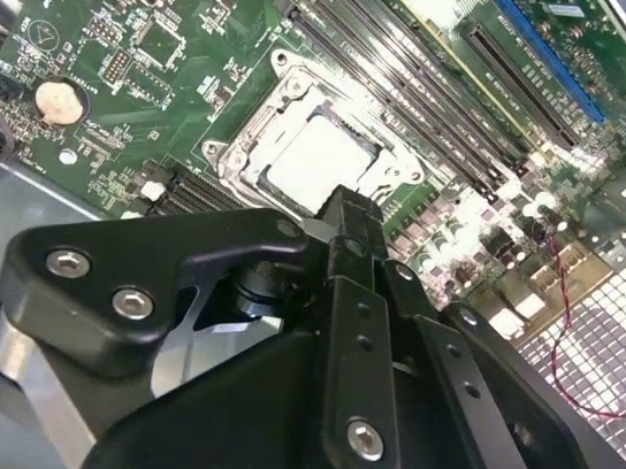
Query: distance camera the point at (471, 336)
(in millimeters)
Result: around 112mm
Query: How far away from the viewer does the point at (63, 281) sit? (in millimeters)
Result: around 70mm
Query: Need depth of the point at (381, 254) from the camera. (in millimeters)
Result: around 136mm
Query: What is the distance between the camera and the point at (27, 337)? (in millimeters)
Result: around 71mm
